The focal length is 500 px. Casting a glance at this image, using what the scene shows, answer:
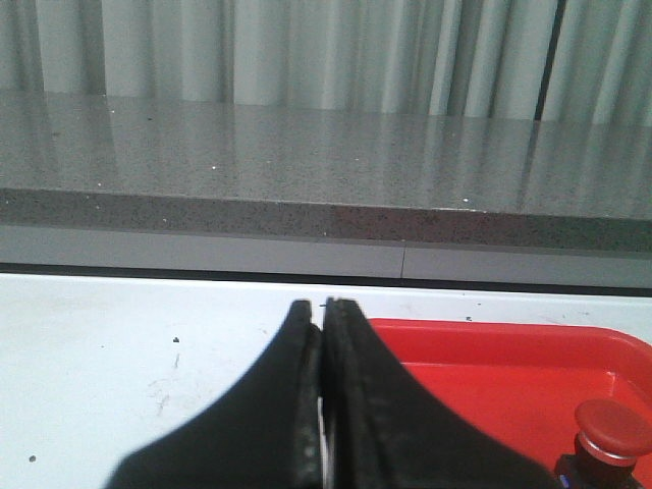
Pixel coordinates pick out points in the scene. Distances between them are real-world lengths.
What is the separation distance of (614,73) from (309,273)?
2.580 feet

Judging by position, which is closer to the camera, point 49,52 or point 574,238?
point 574,238

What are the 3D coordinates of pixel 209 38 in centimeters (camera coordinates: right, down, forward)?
(-22.9, -35.8, 97.8)

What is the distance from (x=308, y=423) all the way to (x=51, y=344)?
1.402 ft

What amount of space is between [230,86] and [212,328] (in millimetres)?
696

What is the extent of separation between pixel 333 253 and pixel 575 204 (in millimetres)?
271

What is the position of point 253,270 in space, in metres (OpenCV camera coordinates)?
(-0.081, 0.054, 0.552)

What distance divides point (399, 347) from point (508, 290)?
8.09 inches

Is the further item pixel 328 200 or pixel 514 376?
pixel 328 200

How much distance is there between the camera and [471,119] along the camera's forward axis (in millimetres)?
1009

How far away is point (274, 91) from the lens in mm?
1014

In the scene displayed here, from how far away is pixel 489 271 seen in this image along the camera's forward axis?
21.83 inches

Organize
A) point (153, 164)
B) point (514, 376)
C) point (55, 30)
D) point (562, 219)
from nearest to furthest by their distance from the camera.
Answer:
point (514, 376)
point (562, 219)
point (153, 164)
point (55, 30)

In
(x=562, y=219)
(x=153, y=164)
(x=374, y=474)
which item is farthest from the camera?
(x=153, y=164)

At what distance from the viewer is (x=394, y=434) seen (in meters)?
0.066

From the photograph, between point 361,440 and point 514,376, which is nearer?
point 361,440

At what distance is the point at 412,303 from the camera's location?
0.521m

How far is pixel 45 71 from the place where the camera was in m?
1.021

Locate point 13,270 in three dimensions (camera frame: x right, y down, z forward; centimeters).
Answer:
(-33.9, 5.3, 54.5)

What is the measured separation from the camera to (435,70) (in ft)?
3.163

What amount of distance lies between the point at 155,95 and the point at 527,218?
804 millimetres

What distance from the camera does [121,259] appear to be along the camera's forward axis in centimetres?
54.4

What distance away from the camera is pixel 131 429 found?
1.122 feet
